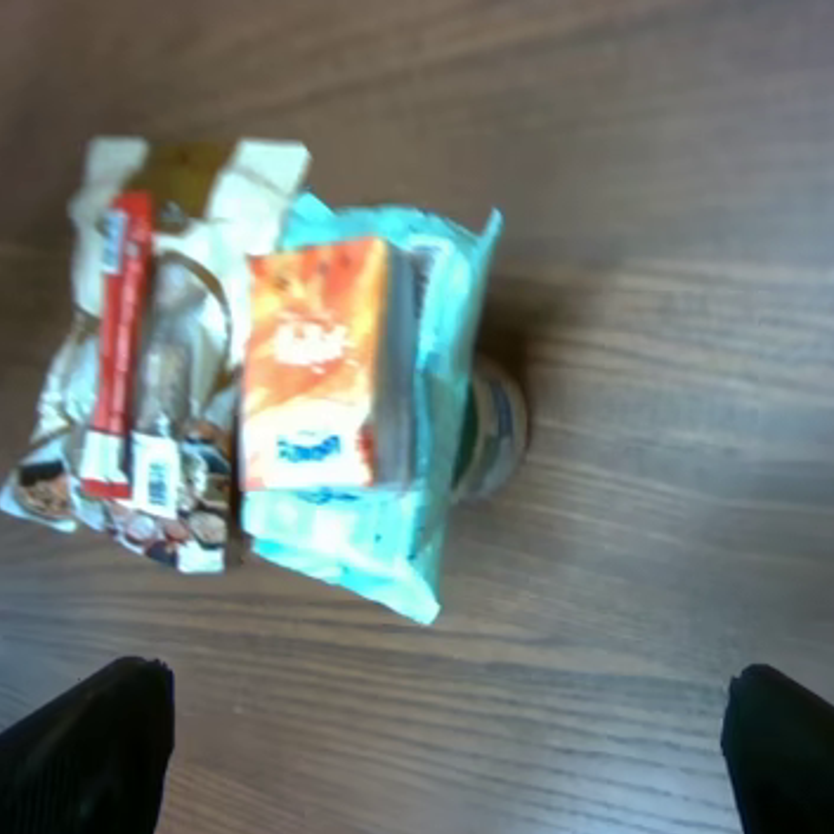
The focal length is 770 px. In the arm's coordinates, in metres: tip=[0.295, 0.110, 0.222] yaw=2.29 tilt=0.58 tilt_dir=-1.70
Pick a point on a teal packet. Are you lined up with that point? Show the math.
Teal packet: at (355, 539)
Spot straight below the gripper: (684, 506)
Gap right in the image ~ -0.086 m
Gap up in the image ~ -0.002 m
Image right, in the arm's axes = (cos(yaw), sin(yaw)) = (cos(2.29), sin(2.29)) = (-0.659, 0.752)
Image up, in the arm's axes = (-sin(yaw), cos(yaw)) = (-0.752, -0.659)
Move = gap right * image right + gap up * image up = -0.086 * (-0.659, 0.752) + (-0.002) * (-0.752, -0.659) = (0.058, -0.063) m
New position = tip + move = (0.295, 0.110) + (0.058, -0.063) = (0.353, 0.047) m
Distance to move = sqrt(0.058**2 + (-0.063)**2) = 0.086 m
Lined up (within 0.02 m)? 0.086 >= 0.02, so no
